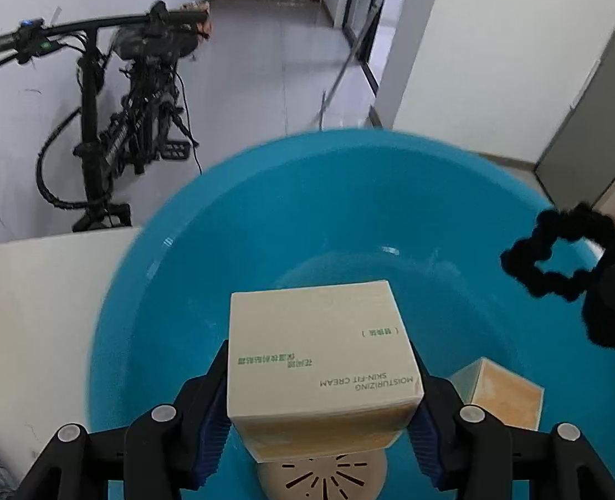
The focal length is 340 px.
The range from the camera to the surface at 482,429 is 6.4 centimeters.
Of the surface at 435,4 and the surface at 163,276, the one with the larger depth is the surface at 435,4.
Looking at the surface at 296,69 and the surface at 63,181, the one further back is the surface at 296,69.
The z-distance from the camera to the surface at 332,35 is 236.1 centimeters.
The range from the camera to the surface at 296,190 is 21.4 centimeters.
A string stretched from the surface at 332,35 to the surface at 296,190 would measure 274.3 centimeters.
Straight-line distance, the surface at 482,429 to the surface at 163,276: 14.8 centimeters.
